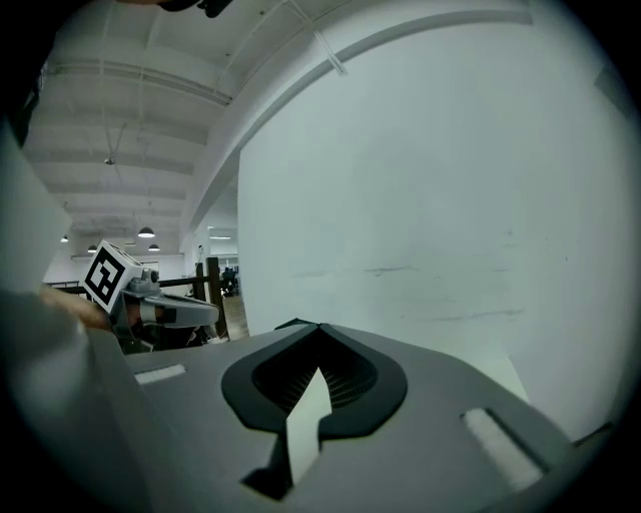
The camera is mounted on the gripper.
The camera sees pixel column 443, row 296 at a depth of 33.0 cm.
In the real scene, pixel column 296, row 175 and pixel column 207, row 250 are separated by 408.8 cm, point to point.
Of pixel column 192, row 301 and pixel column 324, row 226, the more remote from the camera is pixel column 324, row 226.
